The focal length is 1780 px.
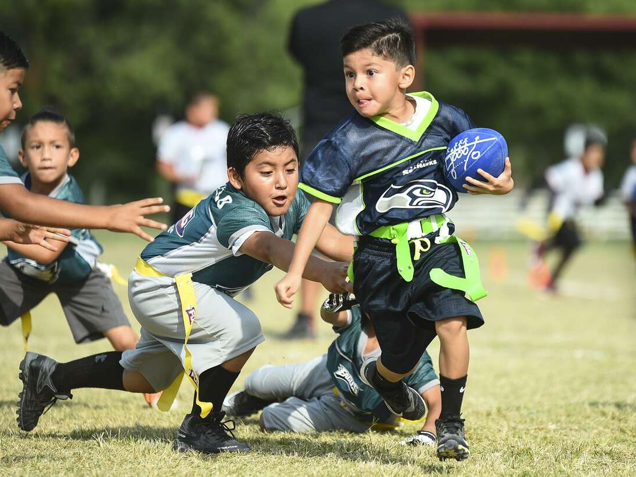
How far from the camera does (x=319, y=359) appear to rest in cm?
959

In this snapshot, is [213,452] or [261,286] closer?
[213,452]

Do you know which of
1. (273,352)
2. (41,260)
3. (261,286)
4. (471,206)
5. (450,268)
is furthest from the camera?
(471,206)

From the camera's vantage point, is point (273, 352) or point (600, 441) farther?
point (273, 352)

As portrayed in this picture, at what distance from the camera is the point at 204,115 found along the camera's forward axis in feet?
64.4

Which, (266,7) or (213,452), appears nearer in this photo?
(213,452)

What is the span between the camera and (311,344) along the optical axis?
14922 mm

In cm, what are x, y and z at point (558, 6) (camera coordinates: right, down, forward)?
(1030, -992, 7647)

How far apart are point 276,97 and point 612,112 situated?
48.4 ft

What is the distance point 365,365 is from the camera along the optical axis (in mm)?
8251

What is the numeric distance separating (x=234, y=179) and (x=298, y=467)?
1429 mm

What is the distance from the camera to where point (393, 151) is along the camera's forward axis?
25.1 ft

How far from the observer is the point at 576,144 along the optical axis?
73.3 m

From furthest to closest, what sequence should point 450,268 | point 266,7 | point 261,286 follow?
point 266,7 → point 261,286 → point 450,268

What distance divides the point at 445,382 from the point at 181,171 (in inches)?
482

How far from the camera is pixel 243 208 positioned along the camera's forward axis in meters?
7.70

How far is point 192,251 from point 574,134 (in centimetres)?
6940

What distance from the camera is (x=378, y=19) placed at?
50.8 feet

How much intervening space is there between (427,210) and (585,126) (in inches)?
2717

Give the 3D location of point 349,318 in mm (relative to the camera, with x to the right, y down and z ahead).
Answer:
(159, 403, 8985)

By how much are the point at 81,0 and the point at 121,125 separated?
16062mm

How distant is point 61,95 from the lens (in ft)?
205

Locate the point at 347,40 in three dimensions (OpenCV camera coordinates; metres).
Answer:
(0.13, -0.86, 7.77)
